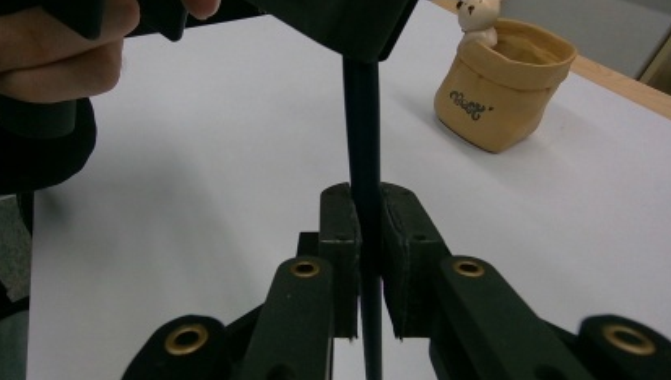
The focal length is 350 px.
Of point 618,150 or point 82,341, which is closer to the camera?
point 82,341

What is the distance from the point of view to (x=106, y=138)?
0.284 metres

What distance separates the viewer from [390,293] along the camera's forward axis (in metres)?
0.084

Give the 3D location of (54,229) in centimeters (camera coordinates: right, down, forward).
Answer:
(-17.9, 2.5, 22.1)

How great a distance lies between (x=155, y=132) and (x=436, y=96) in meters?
0.240

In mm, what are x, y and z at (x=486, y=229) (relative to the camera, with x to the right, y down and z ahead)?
(99, 26, 230)

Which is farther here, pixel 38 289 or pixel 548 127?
pixel 548 127

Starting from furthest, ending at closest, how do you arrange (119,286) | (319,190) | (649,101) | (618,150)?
(649,101), (618,150), (319,190), (119,286)

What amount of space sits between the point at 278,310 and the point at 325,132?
24.9cm

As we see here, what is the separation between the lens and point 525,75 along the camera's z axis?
0.774ft

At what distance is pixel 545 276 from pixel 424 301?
0.557 feet

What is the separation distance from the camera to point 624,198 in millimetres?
253

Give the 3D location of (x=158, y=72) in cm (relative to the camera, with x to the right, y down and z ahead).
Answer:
(-18.2, -12.1, 35.9)

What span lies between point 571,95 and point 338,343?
335 mm

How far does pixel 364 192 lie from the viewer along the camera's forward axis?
84mm

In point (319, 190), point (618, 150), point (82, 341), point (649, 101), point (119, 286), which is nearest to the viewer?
point (82, 341)

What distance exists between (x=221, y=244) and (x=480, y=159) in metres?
0.203

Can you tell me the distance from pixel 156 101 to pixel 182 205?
139mm

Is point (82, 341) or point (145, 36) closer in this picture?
point (82, 341)

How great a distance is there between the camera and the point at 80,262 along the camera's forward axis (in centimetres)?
20.6

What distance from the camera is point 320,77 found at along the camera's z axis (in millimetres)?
362

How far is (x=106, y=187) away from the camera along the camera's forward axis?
0.811ft

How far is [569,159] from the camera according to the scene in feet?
0.923
